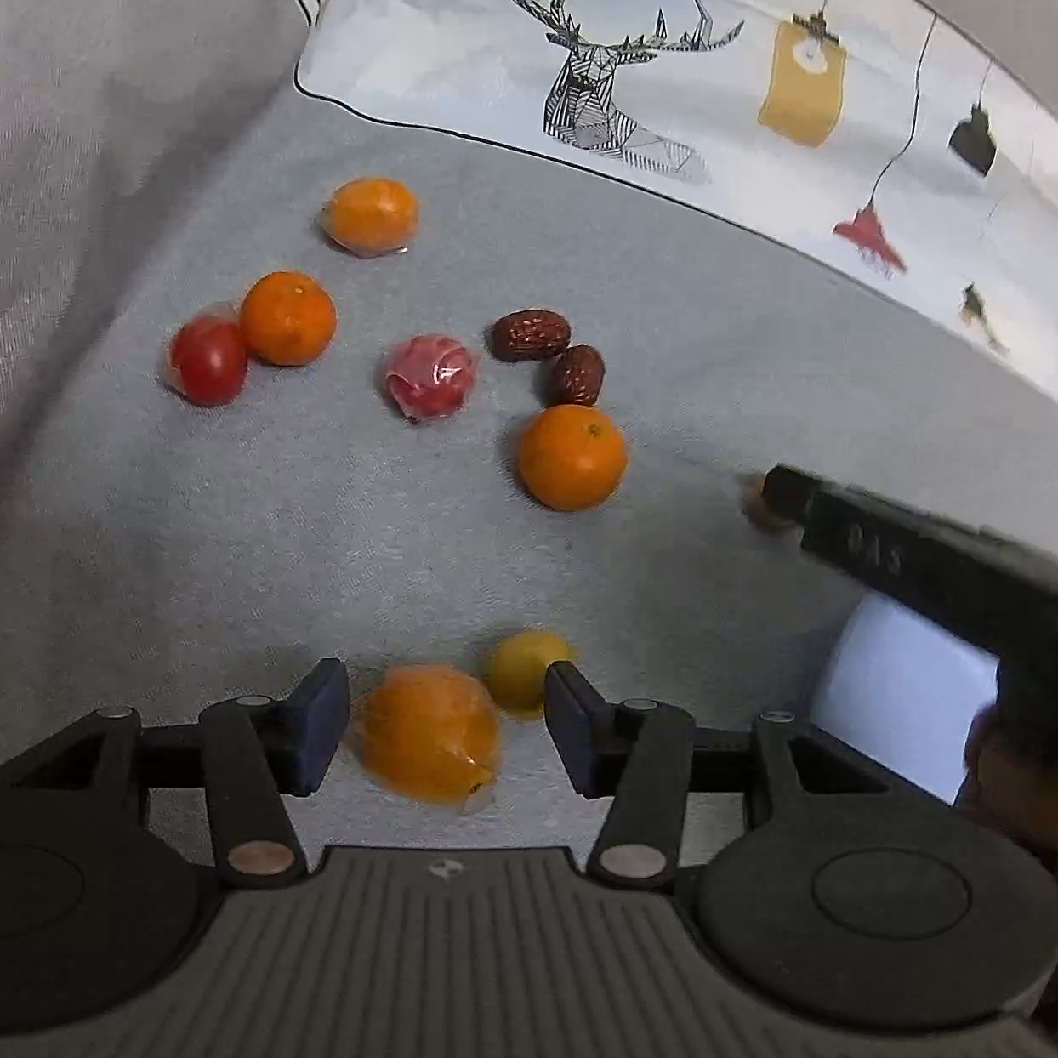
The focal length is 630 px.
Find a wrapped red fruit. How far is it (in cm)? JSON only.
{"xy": [432, 376], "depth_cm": 22.5}
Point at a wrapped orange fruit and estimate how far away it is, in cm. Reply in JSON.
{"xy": [428, 744], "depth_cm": 13.7}
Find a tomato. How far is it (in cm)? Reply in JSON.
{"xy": [207, 363], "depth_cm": 21.7}
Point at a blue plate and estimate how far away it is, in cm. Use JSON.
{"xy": [894, 719], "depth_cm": 21.7}
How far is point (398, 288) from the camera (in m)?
0.27
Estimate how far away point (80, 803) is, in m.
0.06
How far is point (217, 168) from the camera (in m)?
0.27
